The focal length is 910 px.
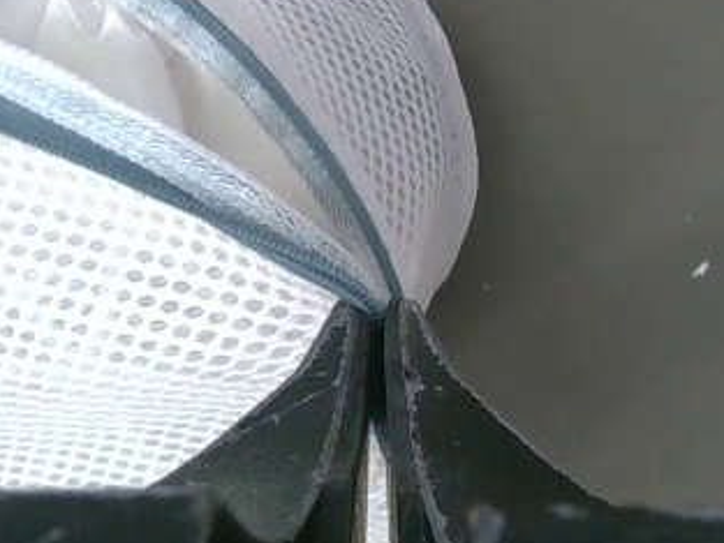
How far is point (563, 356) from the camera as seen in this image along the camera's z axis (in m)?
0.298

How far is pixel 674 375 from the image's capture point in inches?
11.51

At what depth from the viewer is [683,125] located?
0.960ft

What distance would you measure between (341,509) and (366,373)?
0.041m

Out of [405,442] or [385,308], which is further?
[385,308]

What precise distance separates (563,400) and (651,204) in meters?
0.071

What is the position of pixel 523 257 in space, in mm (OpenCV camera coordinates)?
(54, -5, 300)

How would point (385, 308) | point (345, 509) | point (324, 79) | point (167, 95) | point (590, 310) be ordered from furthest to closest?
point (590, 310) > point (324, 79) > point (167, 95) > point (385, 308) > point (345, 509)

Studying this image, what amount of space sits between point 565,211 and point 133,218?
0.181 m

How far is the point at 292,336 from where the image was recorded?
0.509 ft

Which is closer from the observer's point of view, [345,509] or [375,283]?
[345,509]

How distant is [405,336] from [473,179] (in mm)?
148

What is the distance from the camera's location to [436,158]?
233 mm

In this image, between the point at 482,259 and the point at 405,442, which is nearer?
the point at 405,442

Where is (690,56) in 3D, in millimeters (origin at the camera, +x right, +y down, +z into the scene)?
(110, -72, 292)

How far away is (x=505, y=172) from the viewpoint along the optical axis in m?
0.302

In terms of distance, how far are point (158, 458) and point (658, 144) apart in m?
0.196

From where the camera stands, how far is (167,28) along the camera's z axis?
0.537 feet

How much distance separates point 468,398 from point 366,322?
3.3 centimetres

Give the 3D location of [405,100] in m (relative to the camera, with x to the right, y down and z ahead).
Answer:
(0.011, -0.043, 0.226)

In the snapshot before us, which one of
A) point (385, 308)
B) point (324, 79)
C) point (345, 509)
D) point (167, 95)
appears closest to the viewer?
point (345, 509)

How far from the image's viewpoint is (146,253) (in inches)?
6.05

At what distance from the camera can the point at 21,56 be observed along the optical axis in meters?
0.148
